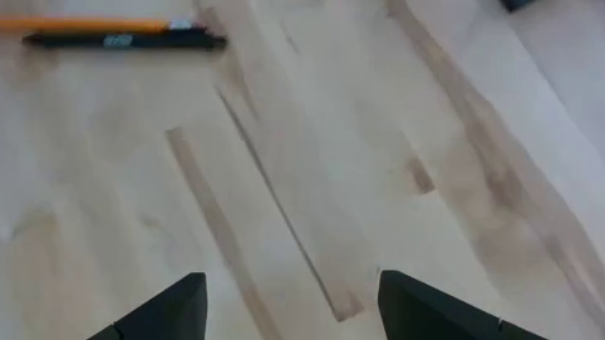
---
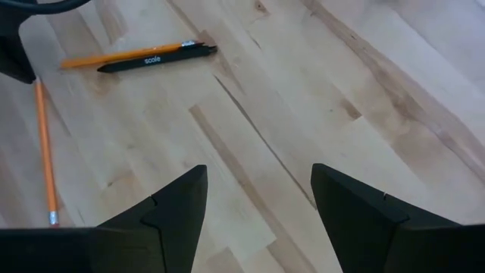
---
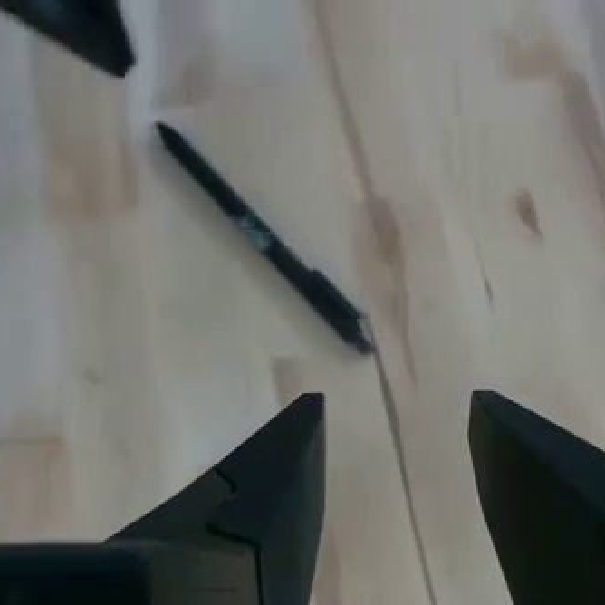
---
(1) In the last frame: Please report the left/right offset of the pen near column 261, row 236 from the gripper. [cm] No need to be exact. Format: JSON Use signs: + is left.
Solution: {"left_cm": 5}
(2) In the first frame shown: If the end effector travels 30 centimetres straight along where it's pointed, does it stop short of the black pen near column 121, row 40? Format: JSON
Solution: {"value": false}
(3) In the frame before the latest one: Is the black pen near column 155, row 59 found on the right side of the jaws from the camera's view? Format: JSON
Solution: {"value": false}
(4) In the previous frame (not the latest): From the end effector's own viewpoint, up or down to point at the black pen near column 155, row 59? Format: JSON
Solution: {"value": "up"}
